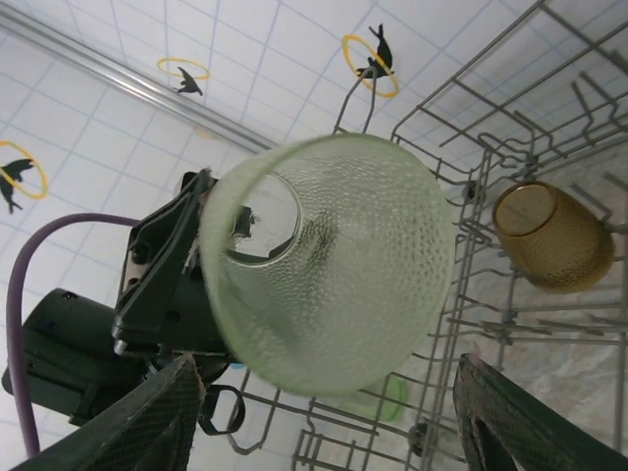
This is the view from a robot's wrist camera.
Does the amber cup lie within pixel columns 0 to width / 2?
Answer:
No
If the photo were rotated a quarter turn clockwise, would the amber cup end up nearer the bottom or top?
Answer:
Bottom
